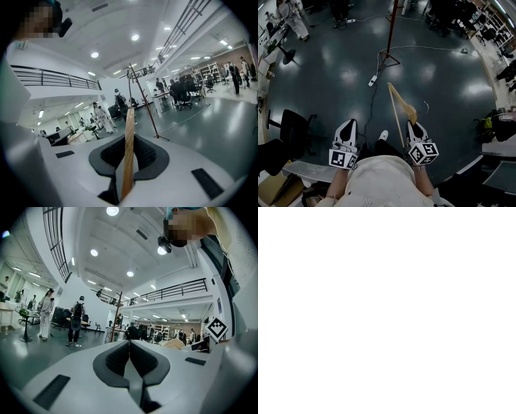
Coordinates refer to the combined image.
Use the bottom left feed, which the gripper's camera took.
The distant coat stand at (116, 315) closer than 2 feet to the lens? Answer yes or no.
No.
For this image, determine the depth of the spot at (115, 289).
30.4 feet.
Tell me the distance between the camera and the spot at (121, 330).
10.3 feet.
depth from camera for the spot at (143, 276)
19.7 feet.
What's the depth of the spot at (124, 292) in this frame?
31.4 feet.
